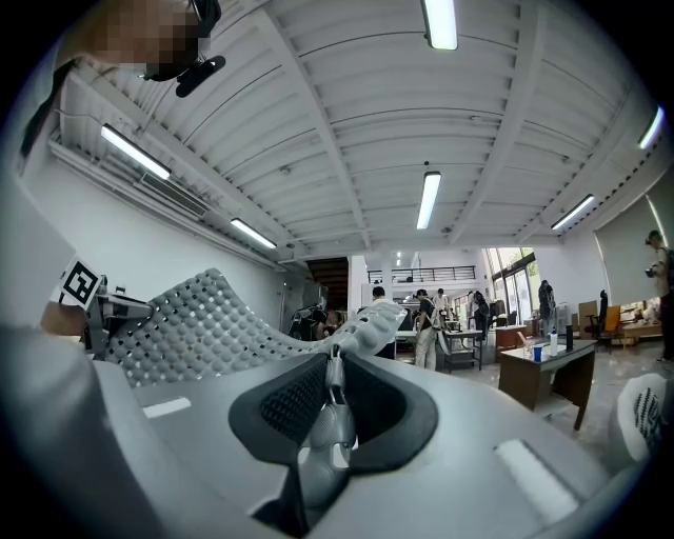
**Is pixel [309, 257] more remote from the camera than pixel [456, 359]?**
Yes.

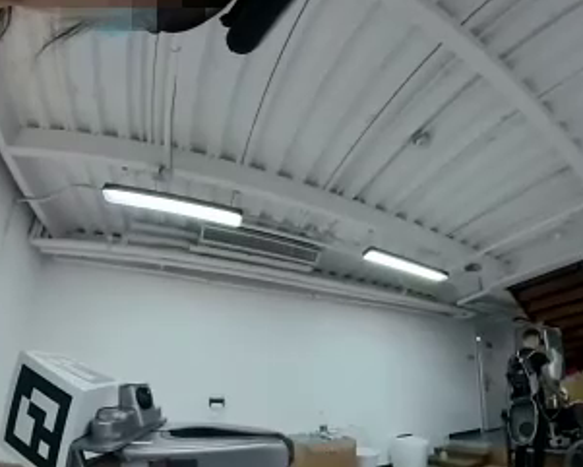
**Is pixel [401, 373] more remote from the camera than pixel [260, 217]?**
Yes.

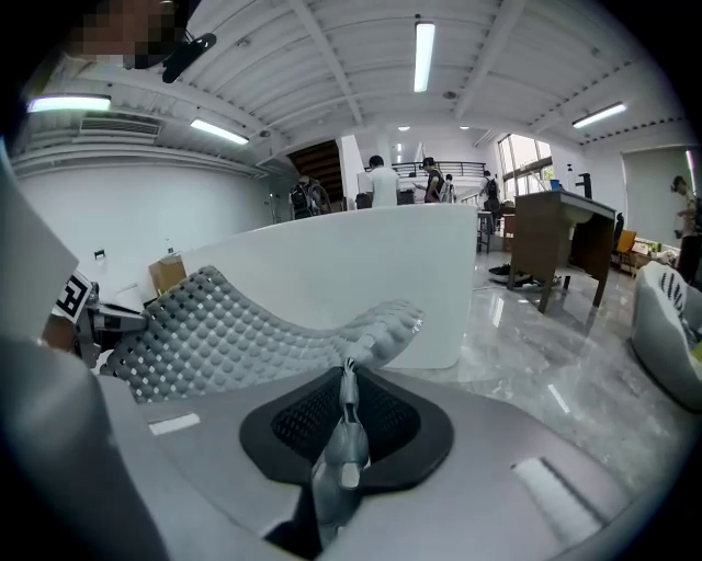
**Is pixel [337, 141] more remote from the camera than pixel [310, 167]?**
No.

